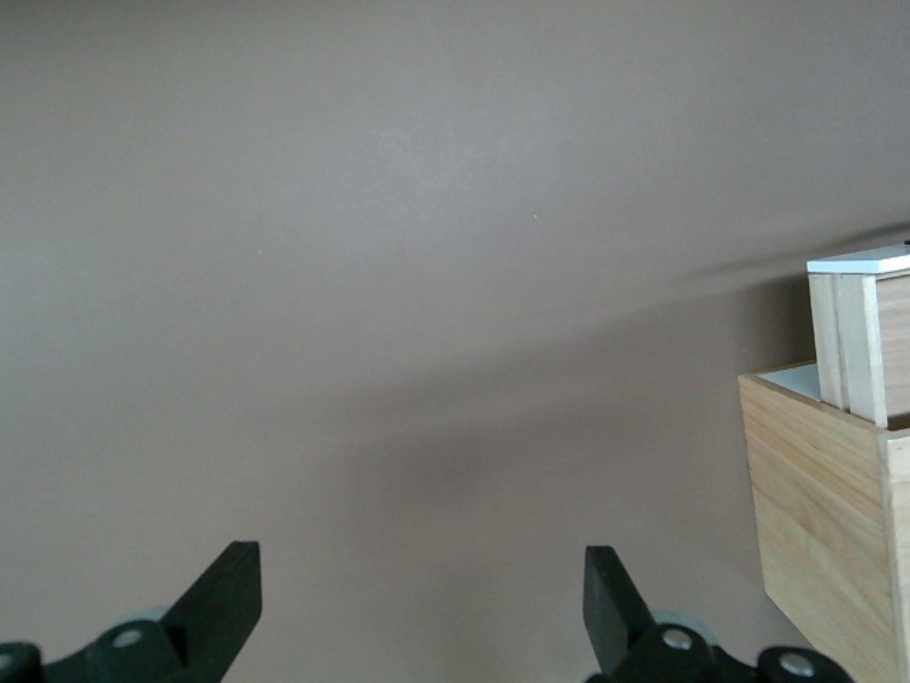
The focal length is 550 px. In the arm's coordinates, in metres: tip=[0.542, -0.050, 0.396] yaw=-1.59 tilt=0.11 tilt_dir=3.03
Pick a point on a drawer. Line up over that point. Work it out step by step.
Drawer: at (862, 333)
Where the gripper would land: (453, 333)
Offset right in the picture: about 0.304 m
Offset up in the picture: about 0.021 m
Picture right, in the arm's axes = (cos(yaw), sin(yaw)) = (cos(-1.59), sin(-1.59)) = (-0.019, -1.000)
Picture up, in the arm's axes = (-sin(yaw), cos(yaw)) = (1.000, -0.019)
Move = offset right * picture right + offset up * picture up = 0.304 * (-0.019, -1.000) + 0.021 * (1.000, -0.019) = (0.015, -0.304) m
Goal = tip + move = (0.542, -0.050) + (0.015, -0.304) = (0.557, -0.354) m
Distance to move = sqrt(0.015^2 + (-0.304)^2) = 0.304 m
Lined up before the move (within 0.02 m)? 0.304 >= 0.02, so no
